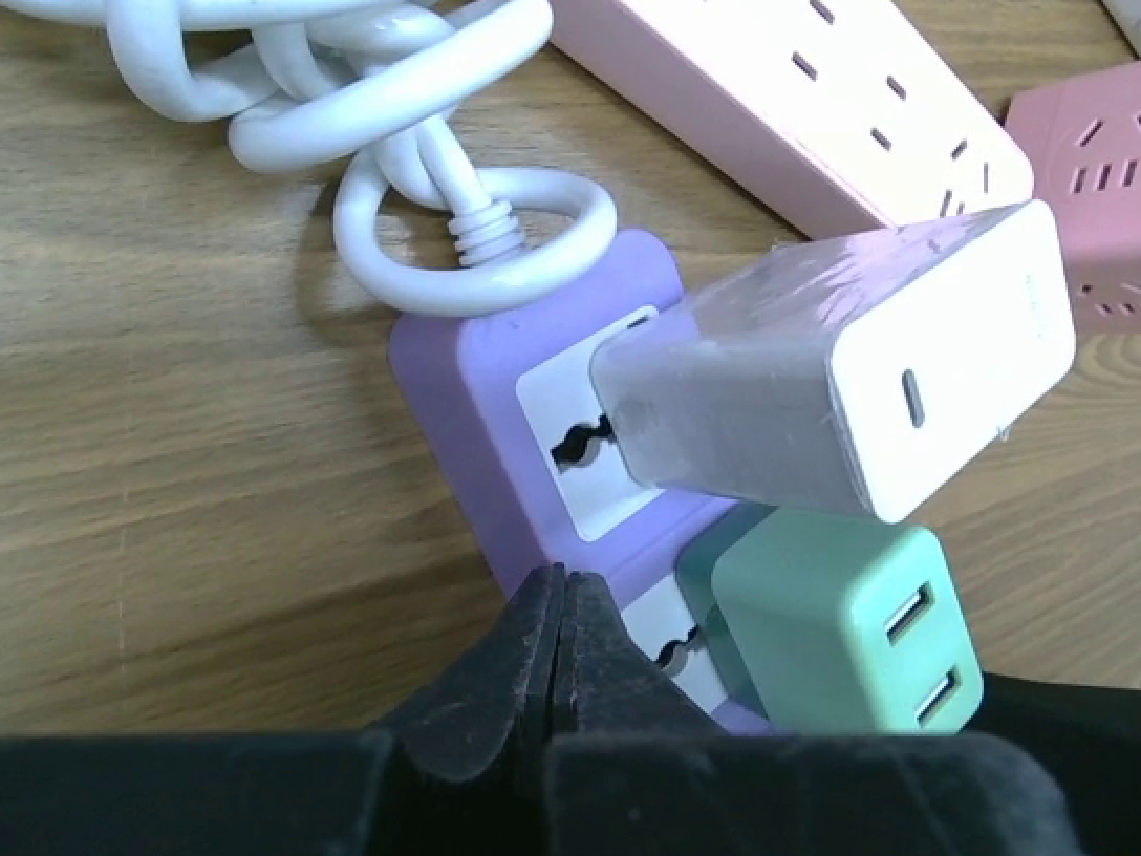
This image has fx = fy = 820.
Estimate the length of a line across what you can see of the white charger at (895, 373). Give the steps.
Real size ≈ 7.5 cm
Edge pixels: (612, 425), (1074, 341)
Apparent size = √((1074 − 612)² + (425 − 341)²) = 470 px
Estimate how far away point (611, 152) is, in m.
0.179
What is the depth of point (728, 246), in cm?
20.1
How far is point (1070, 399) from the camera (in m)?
0.300
